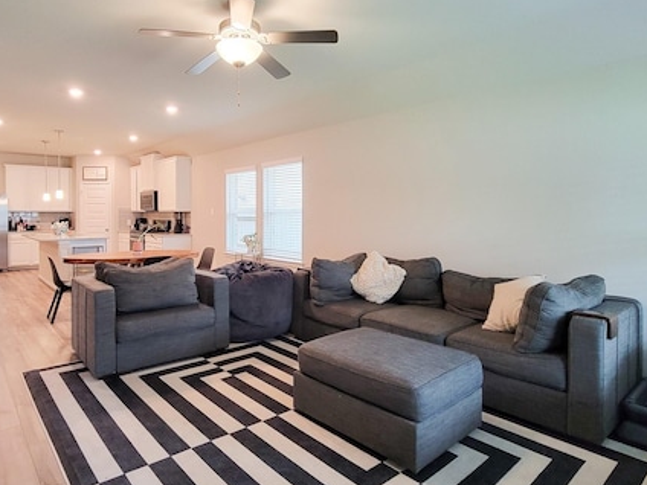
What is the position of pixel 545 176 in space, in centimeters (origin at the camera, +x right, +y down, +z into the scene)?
(176, -54, 362)

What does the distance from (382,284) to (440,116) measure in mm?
1746

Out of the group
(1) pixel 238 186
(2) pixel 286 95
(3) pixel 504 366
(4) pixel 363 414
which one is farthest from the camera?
(1) pixel 238 186

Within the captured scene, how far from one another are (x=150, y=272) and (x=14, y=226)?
280 inches

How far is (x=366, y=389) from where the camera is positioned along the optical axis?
234 centimetres

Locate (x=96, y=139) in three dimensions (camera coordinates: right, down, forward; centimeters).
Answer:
(-398, -180, 661)

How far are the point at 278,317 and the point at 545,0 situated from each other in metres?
3.21

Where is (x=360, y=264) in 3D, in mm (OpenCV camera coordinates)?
(345, 224, 4303)

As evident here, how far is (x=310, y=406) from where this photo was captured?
8.57 feet

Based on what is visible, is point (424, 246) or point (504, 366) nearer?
point (504, 366)

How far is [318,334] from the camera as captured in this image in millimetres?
3975

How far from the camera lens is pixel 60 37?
2.71 metres

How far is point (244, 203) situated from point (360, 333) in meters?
4.22

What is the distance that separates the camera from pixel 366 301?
3963 millimetres

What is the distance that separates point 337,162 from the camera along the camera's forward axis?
16.8 feet

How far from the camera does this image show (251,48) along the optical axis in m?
2.32

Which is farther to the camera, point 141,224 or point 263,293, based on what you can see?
point 141,224

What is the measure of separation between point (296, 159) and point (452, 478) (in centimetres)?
426

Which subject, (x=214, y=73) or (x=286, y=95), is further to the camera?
(x=286, y=95)

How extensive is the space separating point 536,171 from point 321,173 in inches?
96.5

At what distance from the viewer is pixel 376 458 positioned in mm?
2306

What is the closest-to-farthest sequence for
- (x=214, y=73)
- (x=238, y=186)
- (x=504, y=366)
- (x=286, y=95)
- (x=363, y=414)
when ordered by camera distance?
(x=363, y=414) < (x=504, y=366) < (x=214, y=73) < (x=286, y=95) < (x=238, y=186)

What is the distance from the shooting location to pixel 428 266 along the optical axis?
4028mm
